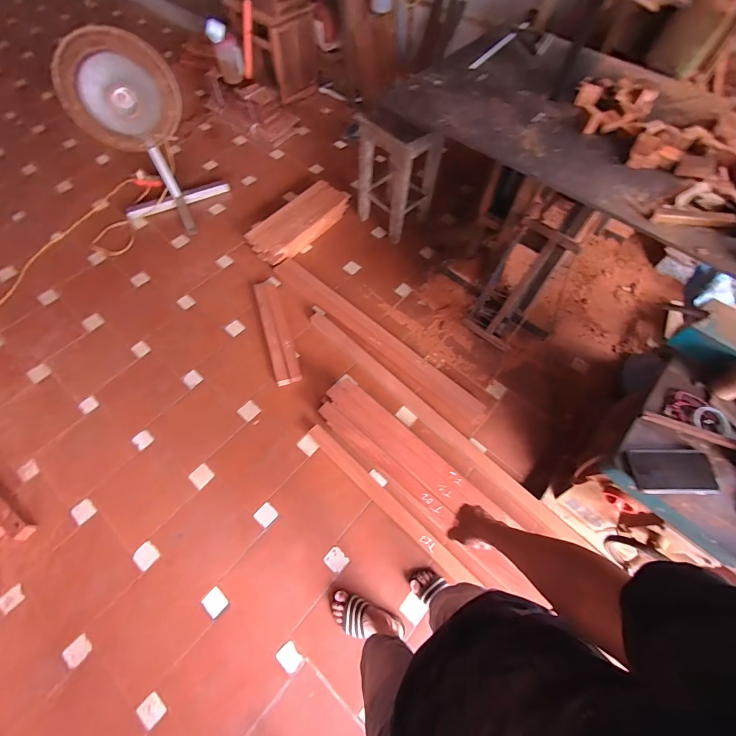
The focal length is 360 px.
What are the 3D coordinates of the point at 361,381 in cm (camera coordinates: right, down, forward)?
(-2.8, 5.9, 163.1)

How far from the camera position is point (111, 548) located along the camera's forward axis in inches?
50.40

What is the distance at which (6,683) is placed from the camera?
1083 millimetres

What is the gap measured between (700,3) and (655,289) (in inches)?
43.84

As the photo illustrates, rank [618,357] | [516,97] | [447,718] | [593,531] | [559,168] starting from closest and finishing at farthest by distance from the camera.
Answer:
[447,718] < [559,168] < [516,97] < [593,531] < [618,357]

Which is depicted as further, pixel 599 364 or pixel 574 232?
pixel 599 364

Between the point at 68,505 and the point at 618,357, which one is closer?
the point at 68,505

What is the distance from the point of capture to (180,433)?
1.52 m

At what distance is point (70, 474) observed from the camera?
1.42m

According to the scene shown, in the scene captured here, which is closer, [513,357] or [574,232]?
[574,232]

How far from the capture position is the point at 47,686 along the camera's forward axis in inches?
42.66

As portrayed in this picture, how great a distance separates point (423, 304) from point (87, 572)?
173.4 centimetres

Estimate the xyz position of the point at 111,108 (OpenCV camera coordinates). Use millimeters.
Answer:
(-1096, -1110, 1531)

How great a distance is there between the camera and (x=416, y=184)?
1857mm

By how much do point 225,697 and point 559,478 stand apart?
4.416 feet

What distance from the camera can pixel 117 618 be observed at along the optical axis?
1181 mm

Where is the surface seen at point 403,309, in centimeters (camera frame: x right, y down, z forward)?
(18.0, -29.5, 179.9)

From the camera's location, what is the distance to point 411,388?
1588mm

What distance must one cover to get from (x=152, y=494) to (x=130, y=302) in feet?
3.28

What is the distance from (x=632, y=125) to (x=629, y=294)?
98.1cm

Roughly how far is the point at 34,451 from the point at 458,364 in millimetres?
1805

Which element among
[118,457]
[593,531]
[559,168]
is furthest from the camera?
[118,457]

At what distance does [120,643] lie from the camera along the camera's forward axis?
1.15 m
